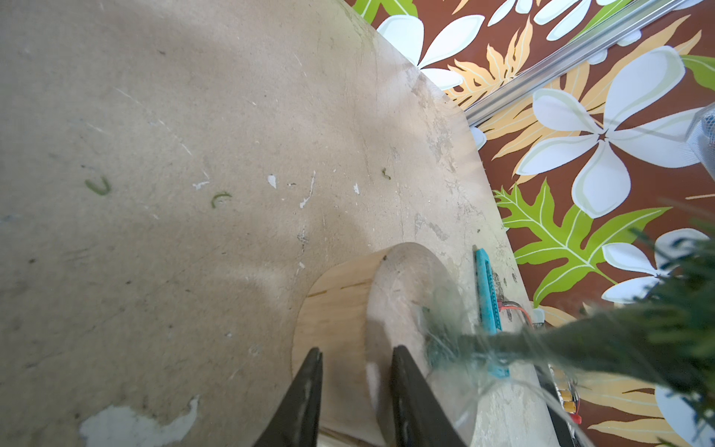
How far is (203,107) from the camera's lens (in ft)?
0.425

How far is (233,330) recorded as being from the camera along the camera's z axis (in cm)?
10.8

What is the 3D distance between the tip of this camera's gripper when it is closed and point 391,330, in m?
0.018

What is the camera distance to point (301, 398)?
0.227ft

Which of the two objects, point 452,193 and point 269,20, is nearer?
point 269,20

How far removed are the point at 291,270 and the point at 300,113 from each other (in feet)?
0.350

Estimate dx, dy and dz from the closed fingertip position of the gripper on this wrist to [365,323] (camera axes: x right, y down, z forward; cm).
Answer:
(0.4, -1.4, 0.1)

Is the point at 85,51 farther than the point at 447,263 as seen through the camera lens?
No

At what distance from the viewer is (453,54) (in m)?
0.427

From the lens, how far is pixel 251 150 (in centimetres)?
14.2

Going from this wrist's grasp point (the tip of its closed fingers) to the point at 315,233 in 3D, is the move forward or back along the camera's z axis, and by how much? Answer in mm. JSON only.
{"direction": "forward", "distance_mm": 61}

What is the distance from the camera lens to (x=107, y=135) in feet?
0.321

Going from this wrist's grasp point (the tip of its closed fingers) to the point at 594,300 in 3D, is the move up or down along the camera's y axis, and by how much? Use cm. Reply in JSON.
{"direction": "down", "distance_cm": 8.3}

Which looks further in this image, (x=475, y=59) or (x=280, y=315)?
(x=475, y=59)

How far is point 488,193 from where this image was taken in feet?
1.576

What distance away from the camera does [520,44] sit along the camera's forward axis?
17.30 inches

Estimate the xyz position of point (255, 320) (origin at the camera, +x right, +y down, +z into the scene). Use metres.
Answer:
(-0.047, 0.043, 0.116)

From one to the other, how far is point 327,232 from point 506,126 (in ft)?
1.873

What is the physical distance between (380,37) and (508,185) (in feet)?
1.333

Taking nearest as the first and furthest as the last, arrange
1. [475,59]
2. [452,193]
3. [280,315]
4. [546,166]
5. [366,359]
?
[366,359], [280,315], [452,193], [475,59], [546,166]

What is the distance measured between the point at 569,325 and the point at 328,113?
0.190 meters

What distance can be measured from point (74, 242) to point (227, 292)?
52 millimetres

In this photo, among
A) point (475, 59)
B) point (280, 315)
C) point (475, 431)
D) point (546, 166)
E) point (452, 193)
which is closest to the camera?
point (280, 315)

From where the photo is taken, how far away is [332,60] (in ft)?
0.760

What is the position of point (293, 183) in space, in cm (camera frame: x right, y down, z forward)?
(-3.9, -2.2, 15.6)

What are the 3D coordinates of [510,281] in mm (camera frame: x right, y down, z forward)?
(253, 92, 410)

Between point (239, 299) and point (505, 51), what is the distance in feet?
1.845
